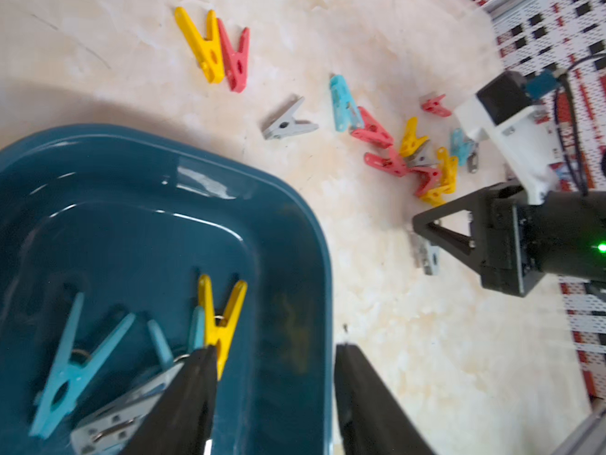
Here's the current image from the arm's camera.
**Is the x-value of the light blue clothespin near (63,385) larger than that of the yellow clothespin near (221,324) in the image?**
no

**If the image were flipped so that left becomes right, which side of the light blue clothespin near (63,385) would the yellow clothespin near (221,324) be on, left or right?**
left

